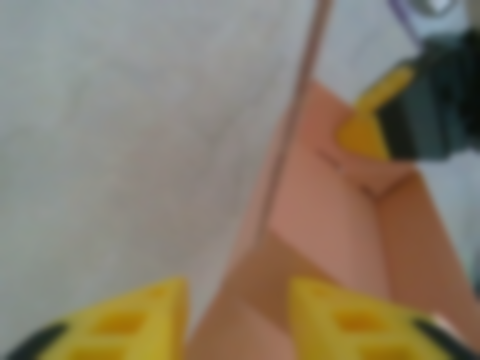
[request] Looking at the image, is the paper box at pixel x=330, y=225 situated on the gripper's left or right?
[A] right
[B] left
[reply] A
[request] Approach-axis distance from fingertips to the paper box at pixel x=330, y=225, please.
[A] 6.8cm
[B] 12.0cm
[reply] A
